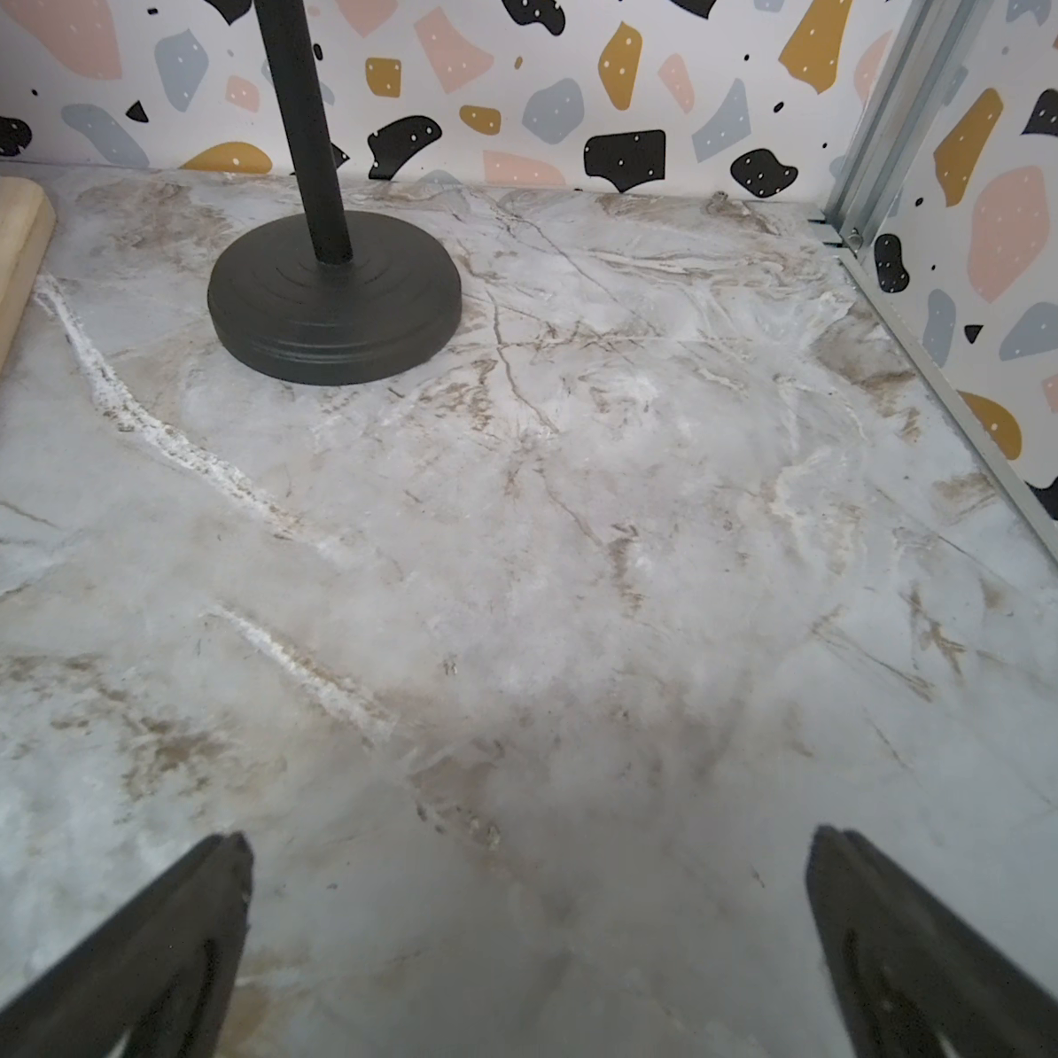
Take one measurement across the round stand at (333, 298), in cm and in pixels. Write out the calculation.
Physical size ≈ 10.4 cm
Endpoints: (208, 304), (461, 293)
Size in pixels = √((461 − 208)² + (304 − 293)²) = 253 px
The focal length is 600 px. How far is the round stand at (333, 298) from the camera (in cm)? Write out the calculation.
Distance from the camera = focal length × physical size / size in pixels = 600 × 10.4 / 253 = 24.7 cm
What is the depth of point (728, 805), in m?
0.16
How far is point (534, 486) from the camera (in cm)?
22.1
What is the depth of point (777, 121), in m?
0.38
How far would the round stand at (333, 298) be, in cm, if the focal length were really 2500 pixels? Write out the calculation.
Distance from the camera = focal length × physical size / size in pixels = 2500 × 10.4 / 253 = 102.8 cm
